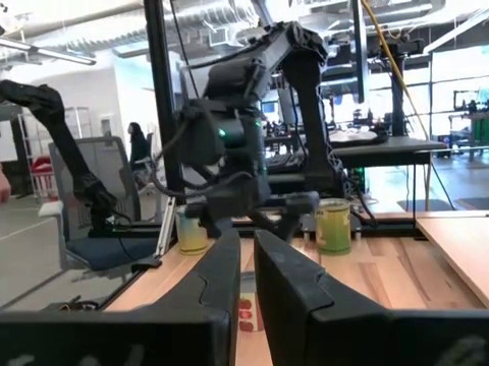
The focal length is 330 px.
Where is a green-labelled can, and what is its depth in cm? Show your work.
Pixel: (333, 211)
Endpoints: (333, 198), (333, 254)
Apparent size = 254 - 198 = 56 px
Physical size: about 10.8 cm
Distance from the camera = focal length * physical size / apparent size = 330 * 10.8 / 56 = 63.6 cm
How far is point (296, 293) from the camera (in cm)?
6.9
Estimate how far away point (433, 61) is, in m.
4.250
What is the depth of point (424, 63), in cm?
428.0
